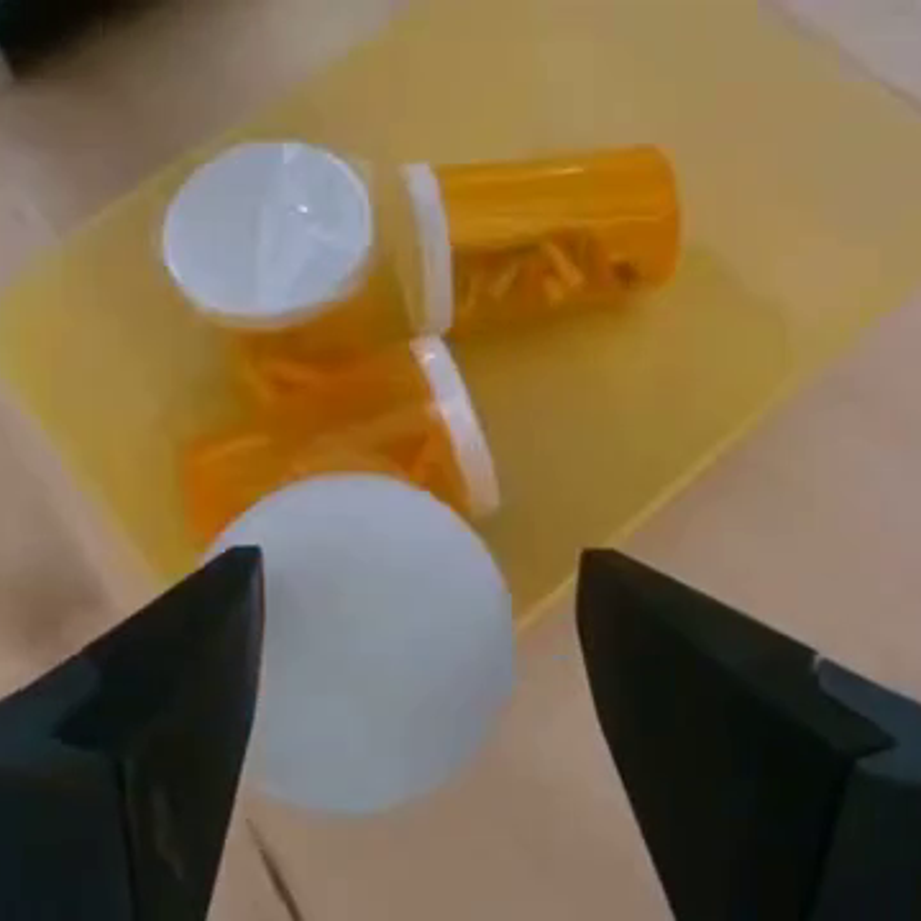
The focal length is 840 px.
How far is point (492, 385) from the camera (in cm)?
23.1
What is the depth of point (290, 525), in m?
0.114
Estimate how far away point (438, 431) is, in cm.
18.4
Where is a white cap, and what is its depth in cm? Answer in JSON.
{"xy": [264, 246], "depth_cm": 17.2}
